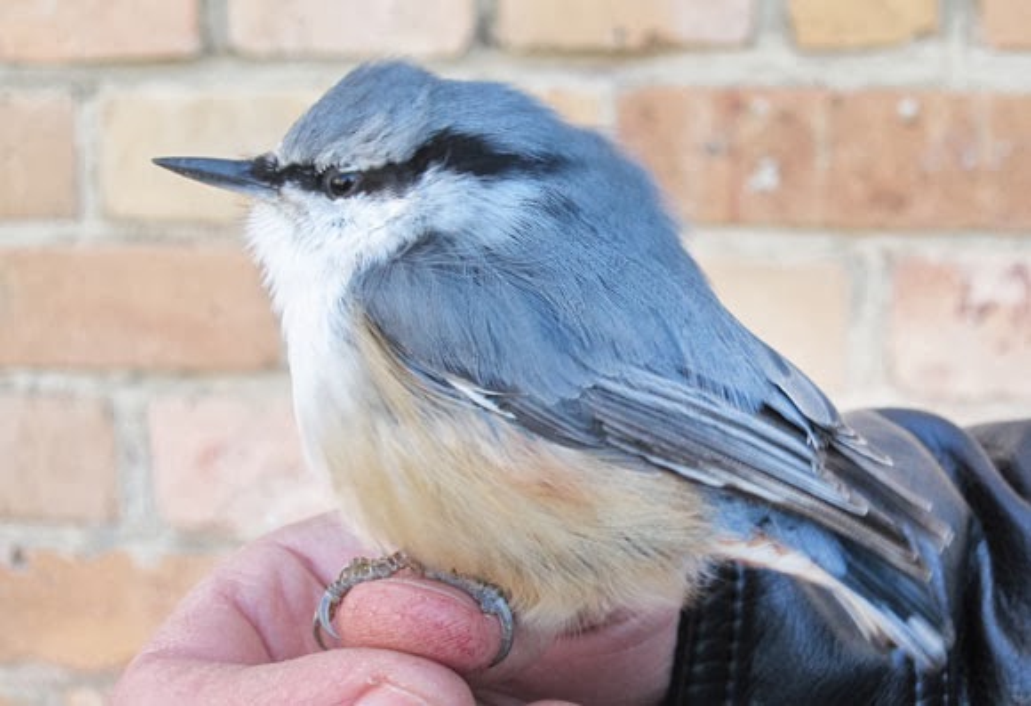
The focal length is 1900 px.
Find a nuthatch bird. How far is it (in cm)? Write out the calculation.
Position in the image: (551, 372)
Opposite edges: (162, 159), (941, 660)
Span in the image = √((941 - 162)² + (660 - 159)²) = 926 px
Real span ≈ 12.5 cm
Distance from the camera = focal length · real span / span in the image = 1900 · 12.5 / 926 = 25.6 cm
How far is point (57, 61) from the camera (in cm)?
32.1
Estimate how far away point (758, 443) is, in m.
0.253
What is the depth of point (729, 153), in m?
0.315
